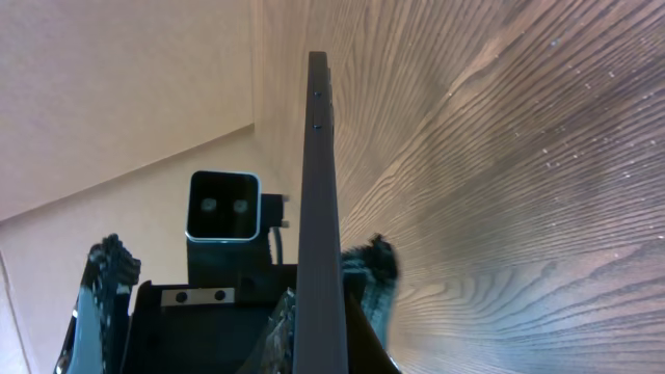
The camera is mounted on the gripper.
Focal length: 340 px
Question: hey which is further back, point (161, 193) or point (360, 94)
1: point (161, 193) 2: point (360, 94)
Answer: 1

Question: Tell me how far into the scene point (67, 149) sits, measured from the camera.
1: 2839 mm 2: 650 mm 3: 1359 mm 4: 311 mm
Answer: 2

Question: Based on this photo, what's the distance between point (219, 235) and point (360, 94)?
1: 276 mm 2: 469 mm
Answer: 1

